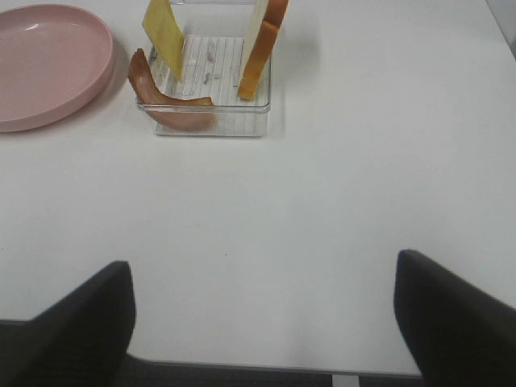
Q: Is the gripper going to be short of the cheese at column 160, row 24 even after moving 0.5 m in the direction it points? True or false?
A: False.
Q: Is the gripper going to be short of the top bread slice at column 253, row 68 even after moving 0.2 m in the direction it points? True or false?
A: True.
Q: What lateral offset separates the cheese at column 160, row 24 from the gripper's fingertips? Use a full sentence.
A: The sideways correction needed to align the end effector with the cheese at column 160, row 24 is 0.101 m to the left.
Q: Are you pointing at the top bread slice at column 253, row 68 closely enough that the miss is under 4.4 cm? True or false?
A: True.
